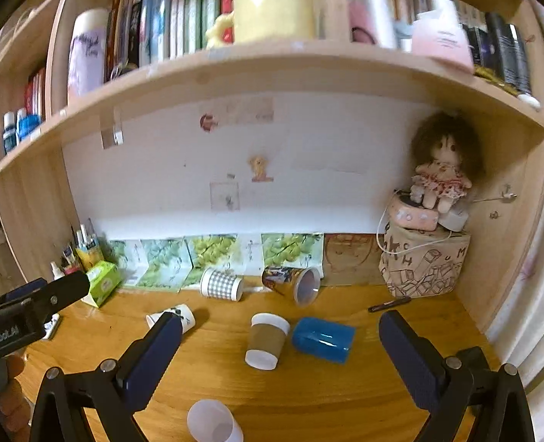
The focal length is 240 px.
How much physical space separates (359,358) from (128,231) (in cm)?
69.0

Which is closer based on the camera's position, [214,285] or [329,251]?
[214,285]

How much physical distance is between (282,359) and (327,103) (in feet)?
1.708

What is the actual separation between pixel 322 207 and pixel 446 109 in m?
0.423

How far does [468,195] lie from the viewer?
0.376 metres

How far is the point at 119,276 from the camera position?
58.6cm

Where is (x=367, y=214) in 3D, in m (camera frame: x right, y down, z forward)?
(0.237, -0.019, 0.554)

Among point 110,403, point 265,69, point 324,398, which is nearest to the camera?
point 110,403

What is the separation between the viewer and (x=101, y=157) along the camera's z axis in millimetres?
532

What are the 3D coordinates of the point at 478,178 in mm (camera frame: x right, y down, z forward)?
(437, -107, 356)

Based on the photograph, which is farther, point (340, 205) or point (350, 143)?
point (340, 205)

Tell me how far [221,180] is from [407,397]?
0.588 m

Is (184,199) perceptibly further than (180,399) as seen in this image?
Yes

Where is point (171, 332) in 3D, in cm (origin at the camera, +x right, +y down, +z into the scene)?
(-4.7, 5.0, 9.3)

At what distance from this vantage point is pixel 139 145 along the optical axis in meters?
0.520

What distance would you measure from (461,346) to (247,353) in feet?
1.422

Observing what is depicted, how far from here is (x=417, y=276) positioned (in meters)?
0.447

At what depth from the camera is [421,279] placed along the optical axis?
0.448 m

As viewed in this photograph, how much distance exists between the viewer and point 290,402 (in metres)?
0.288

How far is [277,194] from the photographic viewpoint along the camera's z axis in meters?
0.553

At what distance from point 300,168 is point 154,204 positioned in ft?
1.291

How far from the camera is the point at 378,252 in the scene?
592 millimetres

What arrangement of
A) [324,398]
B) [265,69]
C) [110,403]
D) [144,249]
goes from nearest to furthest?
[110,403], [265,69], [324,398], [144,249]
